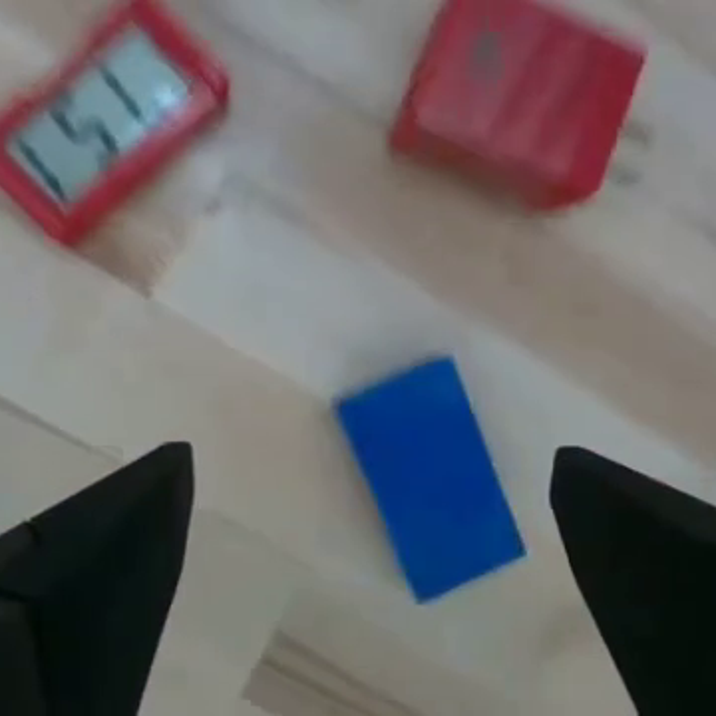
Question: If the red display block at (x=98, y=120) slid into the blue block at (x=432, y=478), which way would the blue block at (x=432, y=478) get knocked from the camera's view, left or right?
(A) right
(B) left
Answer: A

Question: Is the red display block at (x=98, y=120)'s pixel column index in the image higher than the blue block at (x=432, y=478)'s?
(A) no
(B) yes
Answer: A

